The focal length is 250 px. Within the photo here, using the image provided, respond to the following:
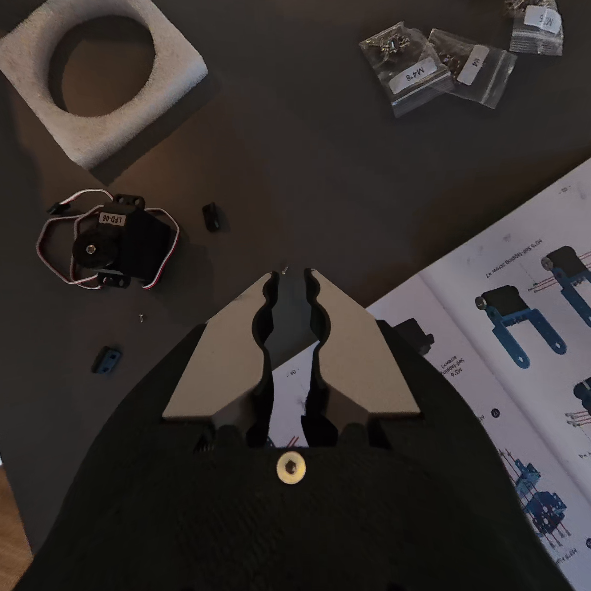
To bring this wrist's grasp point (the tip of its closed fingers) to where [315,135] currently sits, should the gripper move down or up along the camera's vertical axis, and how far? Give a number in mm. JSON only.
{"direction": "up", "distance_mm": 100}

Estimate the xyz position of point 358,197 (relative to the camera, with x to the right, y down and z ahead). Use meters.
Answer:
(0.043, -0.067, 0.171)

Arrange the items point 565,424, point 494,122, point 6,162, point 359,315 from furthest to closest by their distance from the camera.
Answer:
point 6,162 > point 494,122 > point 565,424 > point 359,315

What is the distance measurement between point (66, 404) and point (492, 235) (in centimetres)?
30.2

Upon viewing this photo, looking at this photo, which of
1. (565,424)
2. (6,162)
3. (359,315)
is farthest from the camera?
(6,162)

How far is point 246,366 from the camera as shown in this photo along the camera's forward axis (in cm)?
7.7

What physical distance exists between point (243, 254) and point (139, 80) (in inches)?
6.21

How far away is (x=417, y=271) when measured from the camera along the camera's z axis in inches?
6.47

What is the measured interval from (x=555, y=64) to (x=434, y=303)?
184mm

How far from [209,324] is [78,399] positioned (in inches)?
6.02

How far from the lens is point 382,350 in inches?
3.24

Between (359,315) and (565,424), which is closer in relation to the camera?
(359,315)

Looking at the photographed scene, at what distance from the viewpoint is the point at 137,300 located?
0.174 metres

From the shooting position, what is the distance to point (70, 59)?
0.632ft

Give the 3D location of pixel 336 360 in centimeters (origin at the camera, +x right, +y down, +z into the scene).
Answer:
(1.3, 2.1, 7.9)

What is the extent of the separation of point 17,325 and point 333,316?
0.230m

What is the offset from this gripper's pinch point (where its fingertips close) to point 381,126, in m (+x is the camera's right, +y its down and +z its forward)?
(0.062, -0.105, 0.020)

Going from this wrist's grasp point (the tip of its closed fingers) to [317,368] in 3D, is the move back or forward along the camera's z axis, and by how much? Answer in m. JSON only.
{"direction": "back", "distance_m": 0.076}

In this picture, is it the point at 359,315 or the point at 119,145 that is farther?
the point at 119,145

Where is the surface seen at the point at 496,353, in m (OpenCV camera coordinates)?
(0.123, 0.035, 0.152)

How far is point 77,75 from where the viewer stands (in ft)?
0.627

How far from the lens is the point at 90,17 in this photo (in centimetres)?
19.3

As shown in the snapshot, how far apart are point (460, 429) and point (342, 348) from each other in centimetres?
3.6

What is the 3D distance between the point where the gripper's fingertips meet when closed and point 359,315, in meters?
0.065

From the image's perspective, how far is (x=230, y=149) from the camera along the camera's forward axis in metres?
0.179

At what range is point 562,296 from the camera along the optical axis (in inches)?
5.78
